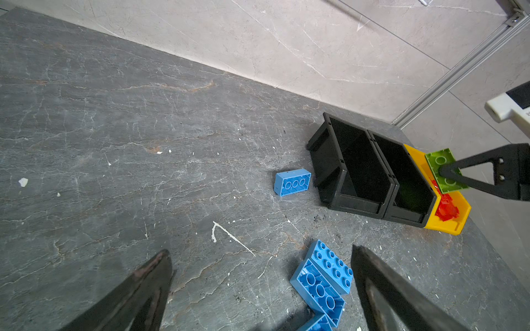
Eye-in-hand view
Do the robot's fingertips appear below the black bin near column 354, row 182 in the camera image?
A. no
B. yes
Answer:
B
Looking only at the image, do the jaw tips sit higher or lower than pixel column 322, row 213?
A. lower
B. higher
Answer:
A
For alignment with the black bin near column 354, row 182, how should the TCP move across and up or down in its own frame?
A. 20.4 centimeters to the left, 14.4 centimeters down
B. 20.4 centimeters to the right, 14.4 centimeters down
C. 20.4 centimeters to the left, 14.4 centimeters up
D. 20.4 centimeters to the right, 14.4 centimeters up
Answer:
B
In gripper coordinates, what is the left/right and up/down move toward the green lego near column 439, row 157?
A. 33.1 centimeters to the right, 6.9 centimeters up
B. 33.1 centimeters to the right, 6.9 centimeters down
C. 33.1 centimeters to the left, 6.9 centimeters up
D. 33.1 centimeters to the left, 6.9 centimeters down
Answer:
B
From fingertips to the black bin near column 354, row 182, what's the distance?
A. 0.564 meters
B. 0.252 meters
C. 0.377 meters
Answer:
C
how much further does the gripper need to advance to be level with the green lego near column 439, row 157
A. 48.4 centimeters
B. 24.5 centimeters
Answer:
B
